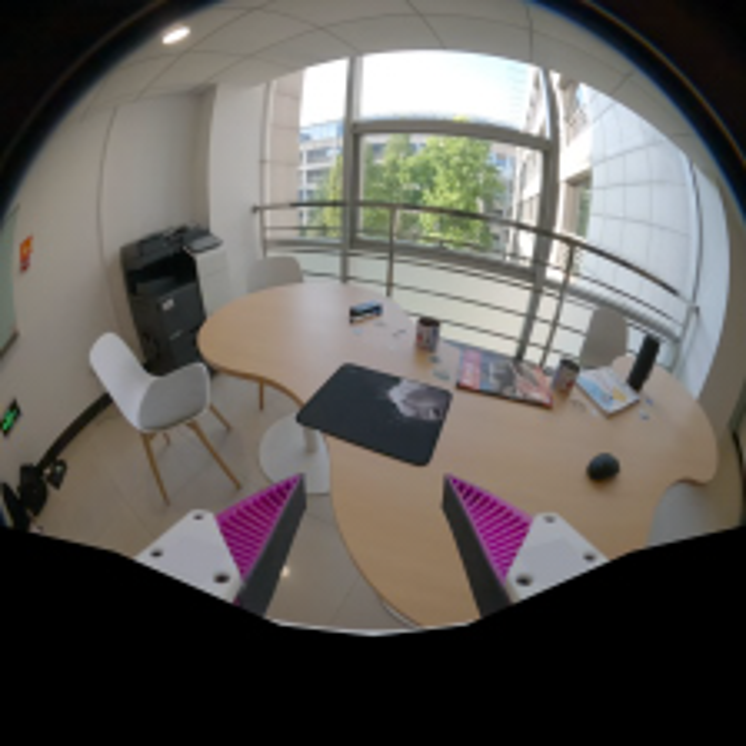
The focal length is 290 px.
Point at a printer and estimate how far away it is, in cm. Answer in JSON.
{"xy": [161, 288], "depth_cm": 148.5}
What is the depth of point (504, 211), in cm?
165.1
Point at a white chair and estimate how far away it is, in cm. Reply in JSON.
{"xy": [154, 391], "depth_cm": 109.8}
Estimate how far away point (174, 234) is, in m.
1.483
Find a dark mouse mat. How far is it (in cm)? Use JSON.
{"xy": [361, 414], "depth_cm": 63.0}
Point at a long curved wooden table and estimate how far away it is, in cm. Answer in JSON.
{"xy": [514, 454], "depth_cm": 53.9}
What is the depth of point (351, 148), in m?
1.745
